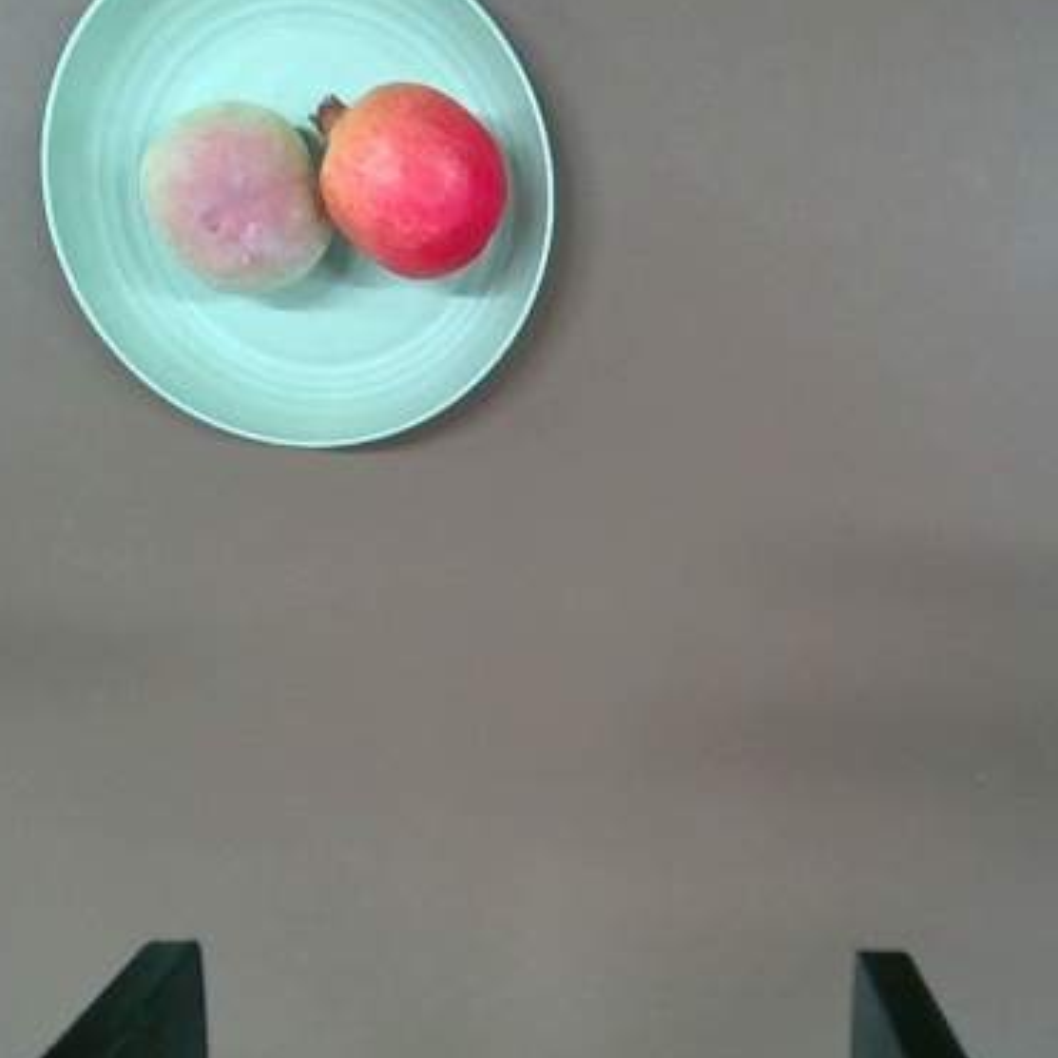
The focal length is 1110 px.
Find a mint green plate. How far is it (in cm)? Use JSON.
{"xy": [283, 9], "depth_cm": 48.7}
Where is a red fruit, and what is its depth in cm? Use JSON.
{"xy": [412, 172], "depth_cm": 44.1}
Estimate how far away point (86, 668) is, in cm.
57.6
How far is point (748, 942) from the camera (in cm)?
62.4
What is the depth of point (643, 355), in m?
0.536
